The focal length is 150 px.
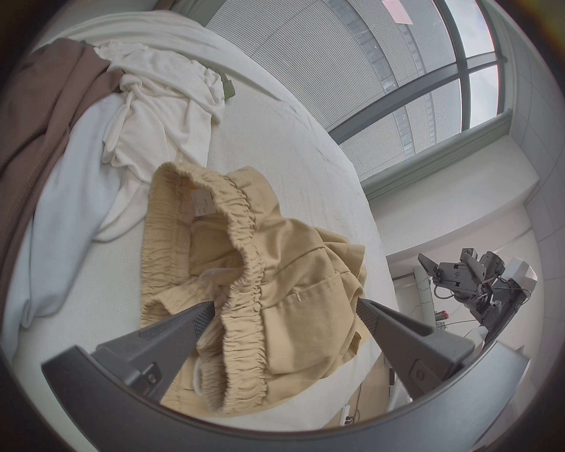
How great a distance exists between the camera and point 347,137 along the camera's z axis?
1.192 meters

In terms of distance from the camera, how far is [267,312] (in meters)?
0.097

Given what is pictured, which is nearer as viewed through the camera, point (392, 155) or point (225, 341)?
point (225, 341)

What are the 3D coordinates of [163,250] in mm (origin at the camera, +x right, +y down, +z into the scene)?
(-95, 19, 101)

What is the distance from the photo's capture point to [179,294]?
0.085 meters

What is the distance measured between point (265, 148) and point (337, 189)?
1.138 ft

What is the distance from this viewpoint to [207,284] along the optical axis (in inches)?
4.03

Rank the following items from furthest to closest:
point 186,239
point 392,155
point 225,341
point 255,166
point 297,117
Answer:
1. point 392,155
2. point 297,117
3. point 255,166
4. point 186,239
5. point 225,341

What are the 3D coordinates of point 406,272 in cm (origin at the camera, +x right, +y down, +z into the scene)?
(180.1, 68.2, 178.0)

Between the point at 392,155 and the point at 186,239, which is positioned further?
the point at 392,155

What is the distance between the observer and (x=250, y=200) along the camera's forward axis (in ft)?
0.365

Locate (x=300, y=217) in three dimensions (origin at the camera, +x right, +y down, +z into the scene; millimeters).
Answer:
(34, -17, 282)

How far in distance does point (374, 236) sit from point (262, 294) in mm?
892

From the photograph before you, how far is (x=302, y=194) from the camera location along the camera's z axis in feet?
1.046

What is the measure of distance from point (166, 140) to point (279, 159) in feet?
0.744

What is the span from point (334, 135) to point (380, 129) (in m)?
0.457

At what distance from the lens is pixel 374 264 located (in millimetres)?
568

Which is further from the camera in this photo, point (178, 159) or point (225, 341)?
point (178, 159)

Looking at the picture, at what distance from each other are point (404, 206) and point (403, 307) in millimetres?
1416

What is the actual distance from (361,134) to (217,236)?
158.5 cm

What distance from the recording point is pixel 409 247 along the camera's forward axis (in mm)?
1484

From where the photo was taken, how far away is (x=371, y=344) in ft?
1.060

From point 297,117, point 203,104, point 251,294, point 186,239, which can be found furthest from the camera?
point 297,117
